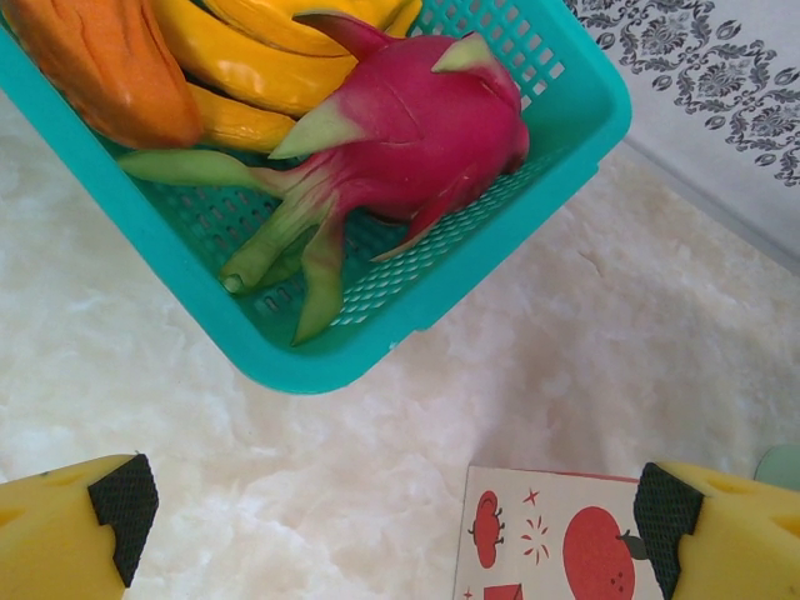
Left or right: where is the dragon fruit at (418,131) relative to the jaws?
Right.
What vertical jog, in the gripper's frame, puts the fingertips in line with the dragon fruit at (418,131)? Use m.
Up by 0.043 m.
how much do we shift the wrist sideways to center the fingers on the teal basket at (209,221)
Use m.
Left by 0.106 m.
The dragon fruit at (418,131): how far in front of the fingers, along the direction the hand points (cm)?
Roughly 17.3 cm.
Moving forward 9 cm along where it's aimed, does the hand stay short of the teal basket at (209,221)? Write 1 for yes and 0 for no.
1
